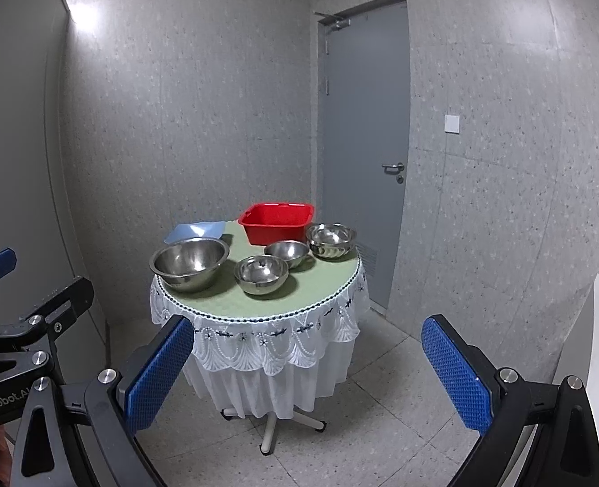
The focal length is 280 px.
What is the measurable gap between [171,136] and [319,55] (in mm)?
1277

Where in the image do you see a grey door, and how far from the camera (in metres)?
(363,144), 1.765 metres

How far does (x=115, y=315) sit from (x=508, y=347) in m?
2.537

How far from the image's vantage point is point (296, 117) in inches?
78.23

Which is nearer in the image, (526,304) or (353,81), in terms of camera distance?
(526,304)

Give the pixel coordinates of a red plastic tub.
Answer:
[276, 223]

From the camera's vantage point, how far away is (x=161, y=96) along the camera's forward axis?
1392 mm

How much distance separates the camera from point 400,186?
159.3 centimetres

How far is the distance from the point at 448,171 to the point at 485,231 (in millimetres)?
364

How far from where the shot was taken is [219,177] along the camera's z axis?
180.7cm

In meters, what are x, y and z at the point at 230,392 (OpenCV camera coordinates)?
(-0.191, 0.412, 0.667)

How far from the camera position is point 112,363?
1.387 meters

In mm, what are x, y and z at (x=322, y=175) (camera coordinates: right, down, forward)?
(188, -551, 2204)

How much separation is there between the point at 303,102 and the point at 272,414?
210.0cm

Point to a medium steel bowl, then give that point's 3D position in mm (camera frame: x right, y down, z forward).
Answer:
[261, 273], at (-87, 69, 634)

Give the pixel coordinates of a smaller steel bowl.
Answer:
(286, 253)

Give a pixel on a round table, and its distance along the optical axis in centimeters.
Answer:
(232, 301), 59.8 centimeters

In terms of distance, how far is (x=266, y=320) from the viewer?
54.7 centimetres

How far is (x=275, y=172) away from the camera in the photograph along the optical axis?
80.43 inches

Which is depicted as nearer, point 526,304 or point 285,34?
point 526,304

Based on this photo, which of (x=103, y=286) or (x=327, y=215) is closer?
(x=103, y=286)

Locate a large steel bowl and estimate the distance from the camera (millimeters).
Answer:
[189, 263], 694 millimeters

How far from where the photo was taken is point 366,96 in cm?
162.3
